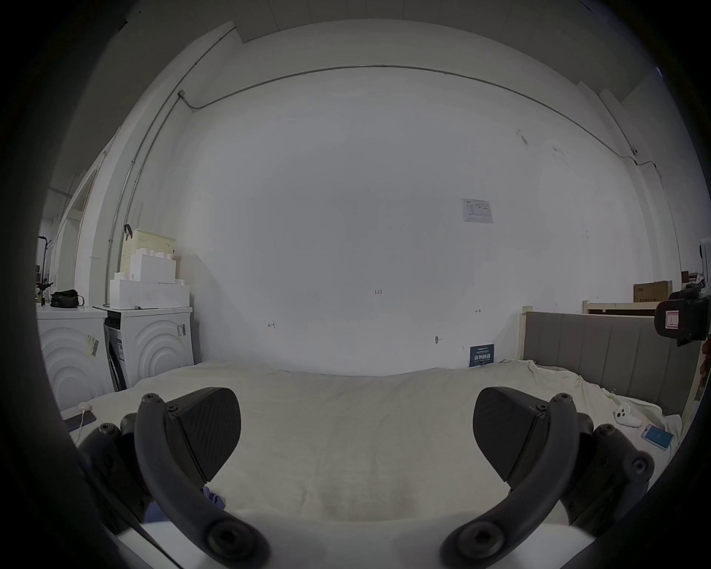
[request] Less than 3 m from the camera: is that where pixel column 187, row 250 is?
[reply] yes
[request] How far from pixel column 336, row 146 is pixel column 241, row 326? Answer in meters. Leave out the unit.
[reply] 1.38
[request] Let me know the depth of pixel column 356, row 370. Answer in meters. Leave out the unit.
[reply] 1.15
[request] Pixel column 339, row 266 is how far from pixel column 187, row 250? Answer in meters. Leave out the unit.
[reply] 1.26
